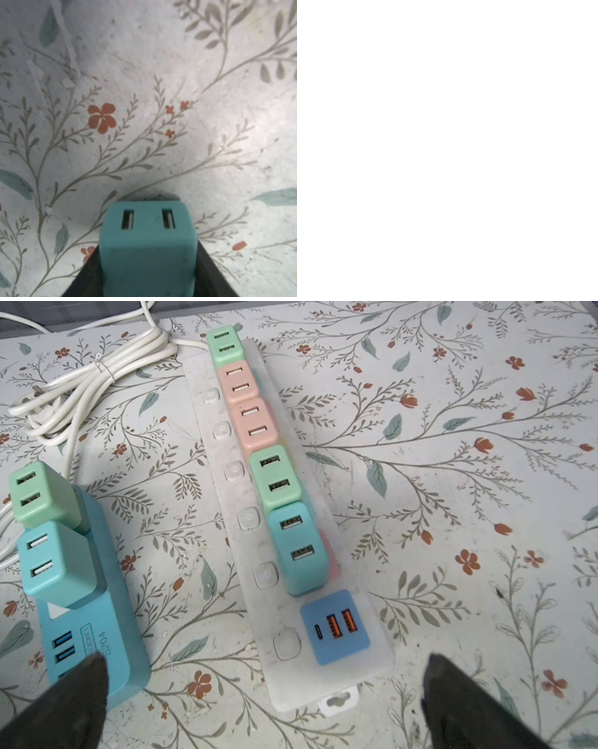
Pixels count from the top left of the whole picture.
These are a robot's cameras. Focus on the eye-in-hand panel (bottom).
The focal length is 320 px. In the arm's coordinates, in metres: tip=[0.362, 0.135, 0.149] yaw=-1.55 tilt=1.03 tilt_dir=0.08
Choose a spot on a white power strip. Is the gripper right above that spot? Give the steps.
White power strip: pixel (345, 670)
Going straight down, the gripper lands at: (282, 686)
Gap right in the image ~ 0.037 m
Gap up in the image ~ 0.007 m
Image right, in the arm's axes = (cos(yaw), sin(yaw)) = (cos(-1.55), sin(-1.55)) = (0.021, -1.000)
Image up, in the arm's axes = (-sin(yaw), cos(yaw)) = (1.000, 0.021)
Move = gap right * image right + gap up * image up = 0.037 * (0.021, -1.000) + 0.007 * (1.000, 0.021) = (0.008, -0.037) m
Goal = tip + move = (0.362, 0.135) + (0.008, -0.037) = (0.370, 0.098) m
Length of the move = sqrt(0.008**2 + (-0.037)**2) = 0.038 m
Lined up (within 0.02 m)? 0.038 >= 0.02, so no
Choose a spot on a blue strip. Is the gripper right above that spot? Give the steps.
Blue strip: pixel (127, 645)
Going straight down, the gripper lands at: (282, 686)
Gap right in the image ~ -0.101 m
Gap up in the image ~ 0.023 m
Image right, in the arm's axes = (cos(yaw), sin(yaw)) = (cos(-1.55), sin(-1.55)) = (0.021, -1.000)
Image up, in the arm's axes = (-sin(yaw), cos(yaw)) = (1.000, 0.021)
Move = gap right * image right + gap up * image up = -0.101 * (0.021, -1.000) + 0.023 * (1.000, 0.021) = (0.021, 0.101) m
Goal = tip + move = (0.362, 0.135) + (0.021, 0.101) = (0.383, 0.236) m
Length of the move = sqrt(0.021**2 + 0.101**2) = 0.103 m
Lined up (within 0.02 m)? 0.103 >= 0.02, so no
